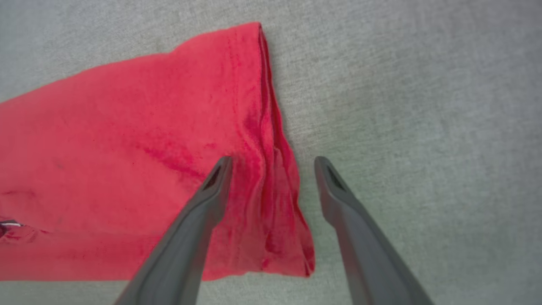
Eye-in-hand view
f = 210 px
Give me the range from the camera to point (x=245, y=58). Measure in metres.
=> 0.106 metres
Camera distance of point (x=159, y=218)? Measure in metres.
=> 0.131 metres
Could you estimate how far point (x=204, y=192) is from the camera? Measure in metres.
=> 0.083 metres
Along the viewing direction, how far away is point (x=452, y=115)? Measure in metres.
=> 0.099 metres
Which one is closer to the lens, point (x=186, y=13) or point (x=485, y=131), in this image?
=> point (x=485, y=131)
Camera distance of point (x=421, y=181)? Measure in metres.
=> 0.104 metres
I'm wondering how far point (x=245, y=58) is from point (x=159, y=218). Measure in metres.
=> 0.110 metres
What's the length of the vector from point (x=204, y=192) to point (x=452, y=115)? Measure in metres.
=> 0.122 metres
